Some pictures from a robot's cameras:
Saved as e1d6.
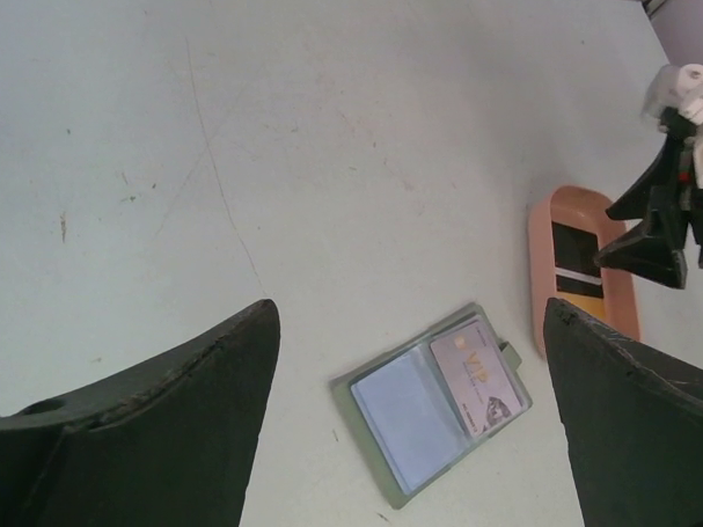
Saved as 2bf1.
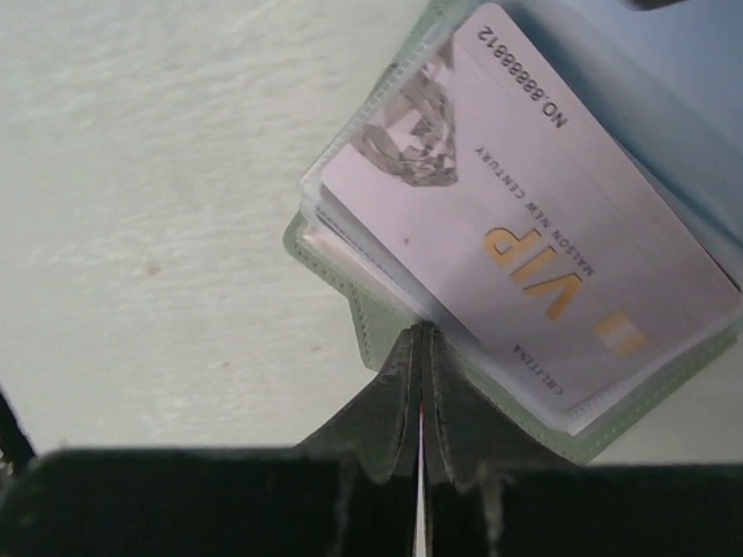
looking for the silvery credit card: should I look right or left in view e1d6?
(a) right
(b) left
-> a
